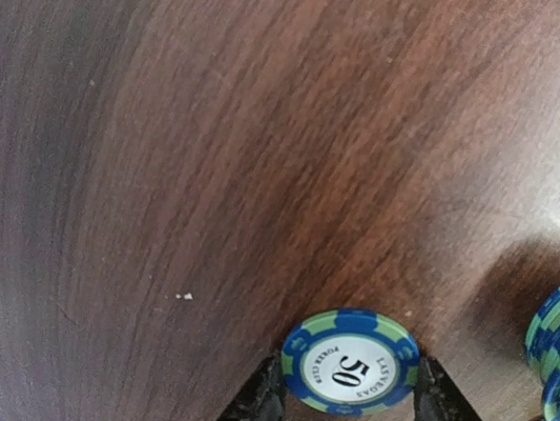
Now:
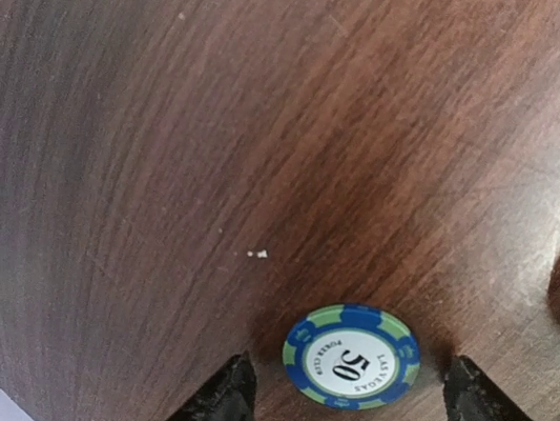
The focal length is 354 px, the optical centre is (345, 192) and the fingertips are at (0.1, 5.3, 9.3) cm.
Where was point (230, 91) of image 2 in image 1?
[138, 150]
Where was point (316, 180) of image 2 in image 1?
[222, 228]
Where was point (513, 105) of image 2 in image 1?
[407, 137]
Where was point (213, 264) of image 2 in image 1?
[150, 306]
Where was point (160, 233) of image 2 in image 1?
[103, 279]
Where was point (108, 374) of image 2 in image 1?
[85, 403]
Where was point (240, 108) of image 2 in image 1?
[148, 167]
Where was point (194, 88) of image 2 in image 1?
[110, 150]
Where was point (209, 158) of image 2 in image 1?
[131, 213]
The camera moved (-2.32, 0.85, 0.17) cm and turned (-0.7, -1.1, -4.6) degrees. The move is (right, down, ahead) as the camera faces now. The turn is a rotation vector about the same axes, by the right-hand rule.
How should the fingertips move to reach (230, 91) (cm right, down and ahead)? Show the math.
Match in image 1: (138, 150)
Lens distortion: too large to triangulate
Estimated depth ≈ 8.0 cm
Right of the camera ≈ -2.8 cm
Down from the camera ≈ -2.4 cm
Offset = (right, down, depth) − fingertips = (-2.8, -2.4, 8.0) − (0.1, 5.3, 9.3) = (-2.9, -7.7, -1.3) cm
Would the fingertips close on that exact spot? no
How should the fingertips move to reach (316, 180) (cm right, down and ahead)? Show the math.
Match in image 1: (222, 228)
Lens distortion: small
With the camera's turn undone = (222, 228) rotated by (0.7, 1.1, 4.6) degrees = (227, 214)
Disparity in x = 227 − 316 = -89 px
Pixels from centre = 227 − 345 = -118 px
Depth = (focal length × move right − pixels from centre × move ahead) / disparity = (354 × (-2.32) − (-118) × 0.17) / (-89) = (-821.28 − (-20.06)) / (-89) = -801.22 / (-89) = 9.0 cm
Right of the camera = (x − centre x) × depth / focal length = (316 − 345) × 9.0 / 354 = -0.7 cm
Down from the camera = (y − centre y) × depth / focal length = (180 − 192) × 9.0 / 354 = -0.3 cm
Offset = (right, down, depth) − fingertips = (-0.7, -0.3, 9.0) − (0.1, 5.3, 9.3) = (-0.8, -5.6, -0.3) cm
Would the fingertips close on that exact spot? no
